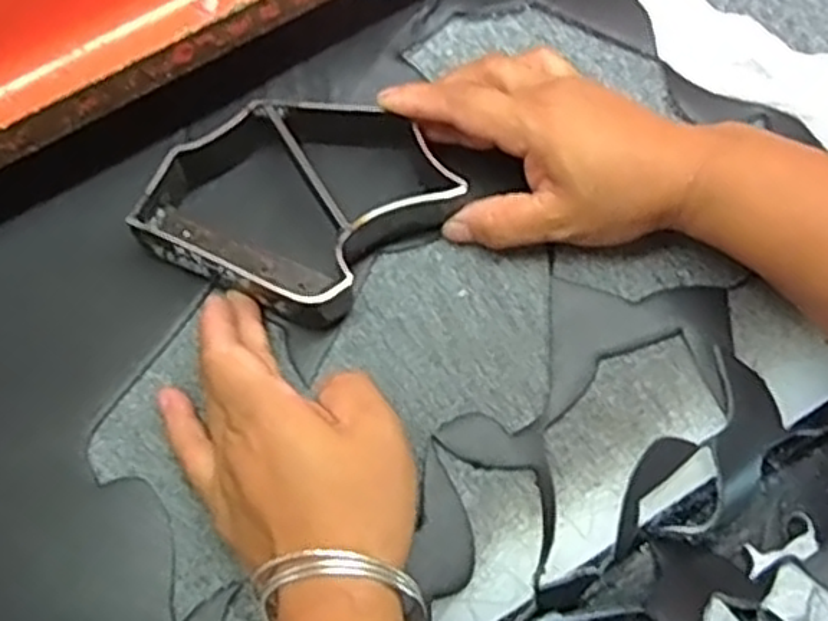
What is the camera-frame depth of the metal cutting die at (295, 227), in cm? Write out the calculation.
Opposite edges: (205, 277), (378, 108)
True size parallel to the image plane ≈ 11.7 cm
Size in the image = √((378 − 205)² + (277 − 108)²) = 242 px
Focal length ≈ 860 px
Depth = focal length × true size / size in the image = 860 × 11.7 / 242 = 41.6 cm
